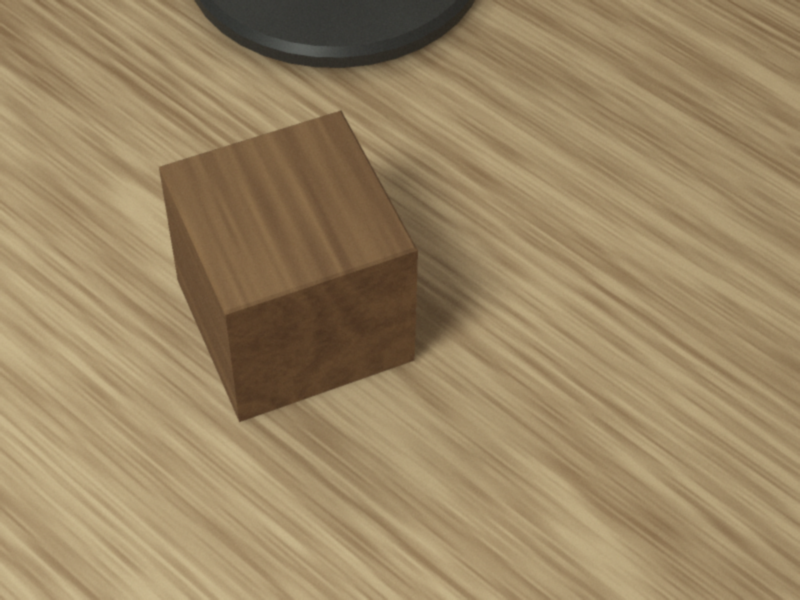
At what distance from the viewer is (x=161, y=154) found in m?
0.43

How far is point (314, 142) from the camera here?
37.2cm

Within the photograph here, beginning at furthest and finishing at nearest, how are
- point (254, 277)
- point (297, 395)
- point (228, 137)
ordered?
1. point (228, 137)
2. point (297, 395)
3. point (254, 277)

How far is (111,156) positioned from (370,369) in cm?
9.5

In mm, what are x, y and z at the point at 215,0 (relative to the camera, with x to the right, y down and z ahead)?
(-50, -81, 448)

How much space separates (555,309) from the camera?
40.0 centimetres

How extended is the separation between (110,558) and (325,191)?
9.2cm

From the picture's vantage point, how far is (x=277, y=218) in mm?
360

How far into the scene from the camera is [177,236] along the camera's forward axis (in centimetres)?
37.6

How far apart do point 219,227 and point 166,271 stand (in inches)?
2.02

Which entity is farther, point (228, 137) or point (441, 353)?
point (228, 137)

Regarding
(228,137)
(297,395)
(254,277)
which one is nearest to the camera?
(254,277)

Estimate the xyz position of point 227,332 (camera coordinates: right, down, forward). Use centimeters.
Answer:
(-3.6, 0.7, 35.0)

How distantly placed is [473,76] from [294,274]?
4.55 inches

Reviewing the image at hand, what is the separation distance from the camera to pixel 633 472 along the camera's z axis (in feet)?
1.23

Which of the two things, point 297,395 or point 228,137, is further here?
point 228,137

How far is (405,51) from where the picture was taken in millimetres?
444

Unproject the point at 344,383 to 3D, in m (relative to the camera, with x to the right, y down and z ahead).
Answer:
(-0.013, 0.019, 0.385)

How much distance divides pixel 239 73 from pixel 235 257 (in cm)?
10.4

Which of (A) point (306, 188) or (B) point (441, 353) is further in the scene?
(B) point (441, 353)

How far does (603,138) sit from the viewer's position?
17.00 inches

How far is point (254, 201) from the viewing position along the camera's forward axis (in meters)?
0.36

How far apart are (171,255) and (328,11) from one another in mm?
85
